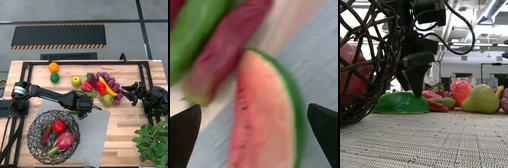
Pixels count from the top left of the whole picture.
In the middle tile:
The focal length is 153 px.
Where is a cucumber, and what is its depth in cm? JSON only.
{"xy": [187, 45], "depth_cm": 14.0}
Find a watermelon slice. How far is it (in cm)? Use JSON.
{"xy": [267, 111], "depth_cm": 11.7}
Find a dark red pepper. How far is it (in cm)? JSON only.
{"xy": [225, 50], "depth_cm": 13.1}
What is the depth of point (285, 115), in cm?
10.9
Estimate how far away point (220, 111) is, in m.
0.164
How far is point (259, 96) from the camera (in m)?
0.122
